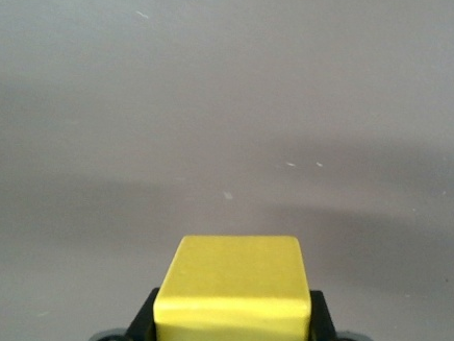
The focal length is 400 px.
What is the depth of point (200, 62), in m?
0.292
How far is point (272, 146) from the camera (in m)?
0.306
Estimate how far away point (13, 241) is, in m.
0.328
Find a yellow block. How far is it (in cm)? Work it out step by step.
Pixel: (233, 301)
Edge pixels: (156, 325), (308, 325)
Apparent size = 308 - 156 = 152 px
Actual size ≈ 4.8 cm
Distance = focal length * actual size / apparent size = 400 * 4.8 / 152 = 12.6 cm
